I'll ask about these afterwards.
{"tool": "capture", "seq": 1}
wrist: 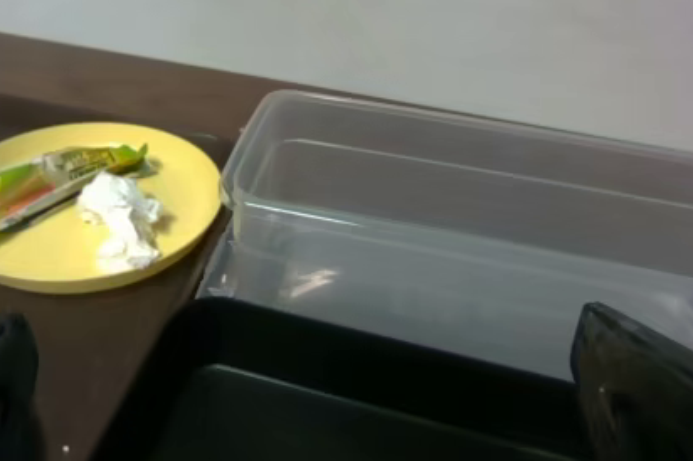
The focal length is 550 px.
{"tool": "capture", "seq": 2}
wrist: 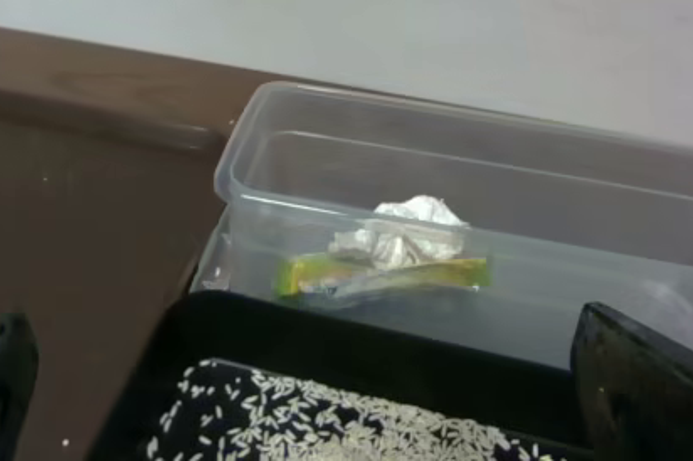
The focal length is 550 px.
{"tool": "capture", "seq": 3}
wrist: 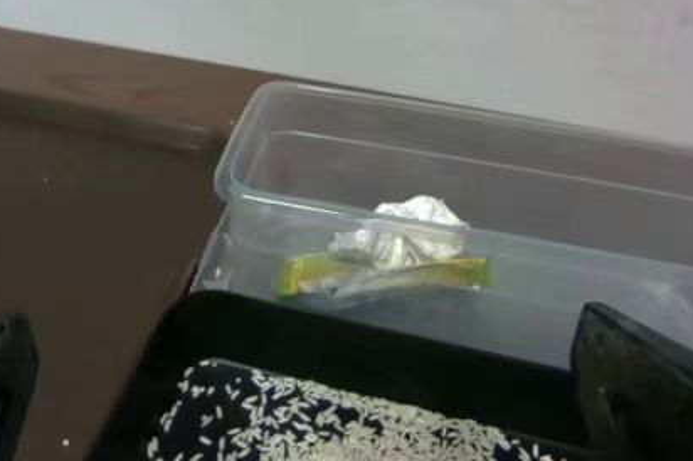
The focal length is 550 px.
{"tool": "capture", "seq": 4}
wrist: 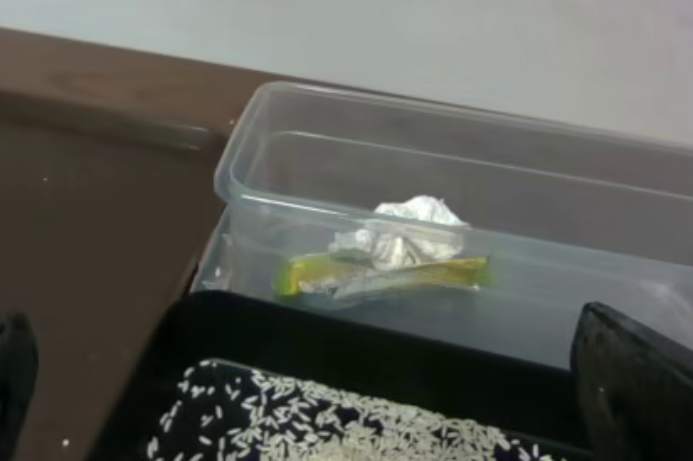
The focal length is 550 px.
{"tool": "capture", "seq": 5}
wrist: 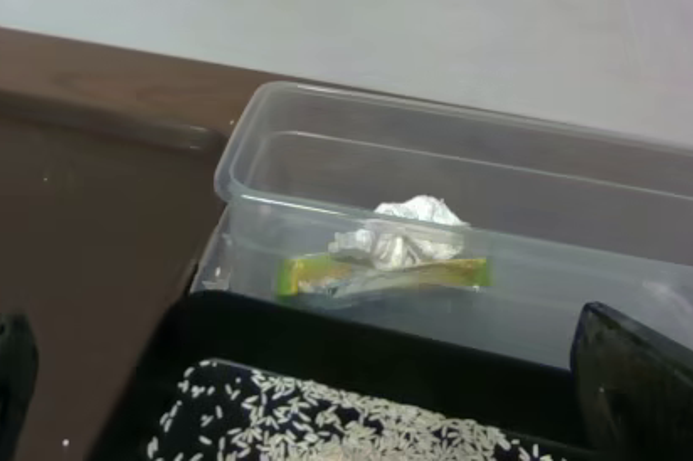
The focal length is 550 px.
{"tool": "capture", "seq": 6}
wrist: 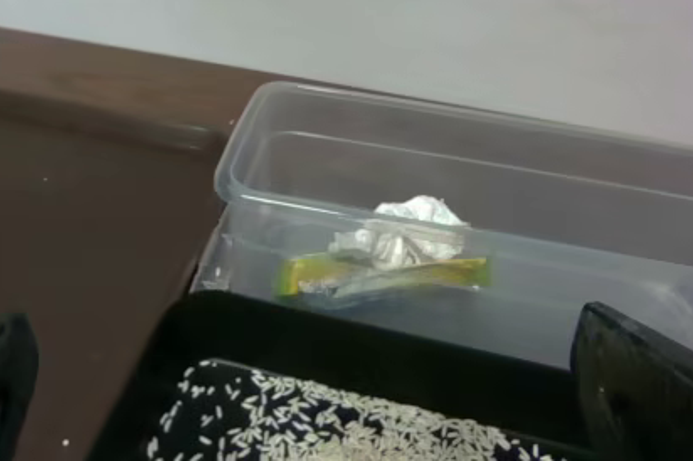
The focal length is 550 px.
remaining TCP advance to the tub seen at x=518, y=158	24.0 centimeters
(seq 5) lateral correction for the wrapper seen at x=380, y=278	Right
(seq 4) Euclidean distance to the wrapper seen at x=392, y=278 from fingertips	21.1 centimeters
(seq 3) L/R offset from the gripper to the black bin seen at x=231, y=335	3.1 centimeters left
